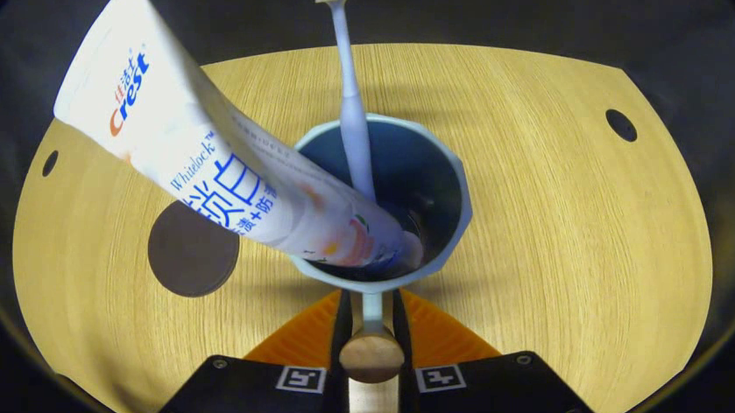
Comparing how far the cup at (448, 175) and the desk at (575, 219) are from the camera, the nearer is the cup.
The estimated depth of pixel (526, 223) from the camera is 19 cm.
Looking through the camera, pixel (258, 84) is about 24 cm away.
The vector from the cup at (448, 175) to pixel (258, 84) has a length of 23 cm.
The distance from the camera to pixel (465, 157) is 21 cm.
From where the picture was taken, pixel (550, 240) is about 19 cm away.
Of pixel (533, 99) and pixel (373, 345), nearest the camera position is pixel (373, 345).
